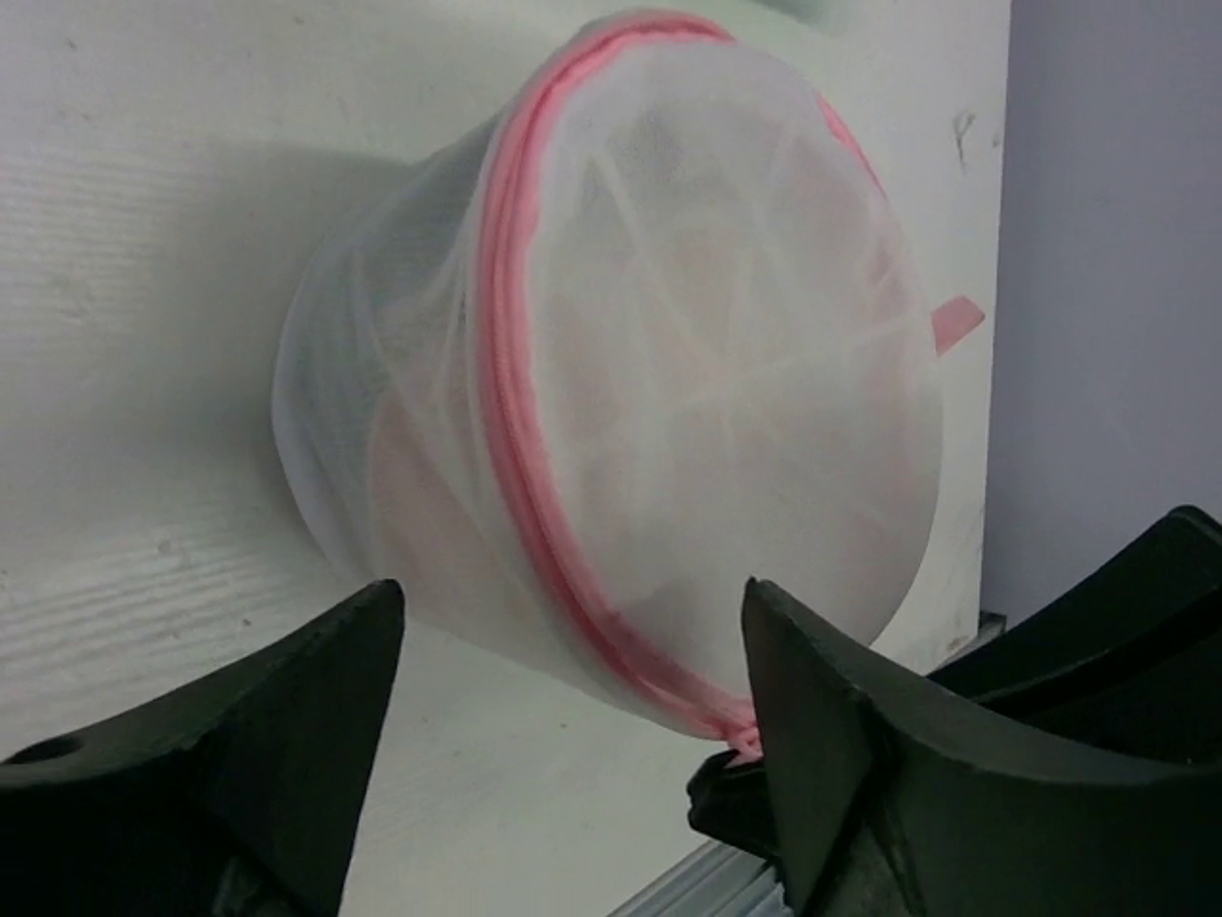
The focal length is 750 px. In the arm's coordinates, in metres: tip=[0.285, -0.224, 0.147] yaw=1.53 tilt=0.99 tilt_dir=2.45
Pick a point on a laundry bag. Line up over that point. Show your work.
Laundry bag: pixel (604, 377)
Spot straight below the gripper: (582, 587)
Gap right in the picture ≈ 0.003 m
Gap up in the picture ≈ 0.041 m
Picture right, in the arm's axes = (cos(yaw), sin(yaw)) = (cos(1.53), sin(1.53)) = (0.041, 0.999)
Picture up, in the arm's axes = (-sin(yaw), cos(yaw)) = (-0.999, 0.041)
Move = gap right · picture right + gap up · picture up = 0.003 · (0.041, 0.999) + 0.041 · (-0.999, 0.041) = (-0.041, 0.005) m
Target = tip + move = (0.285, -0.224) + (-0.041, 0.005) = (0.244, -0.219) m
Distance to move = √((-0.041)² + 0.005²) = 0.041 m
Lined up already (within 0.02 m)? 0.041 ≥ 0.02, so no
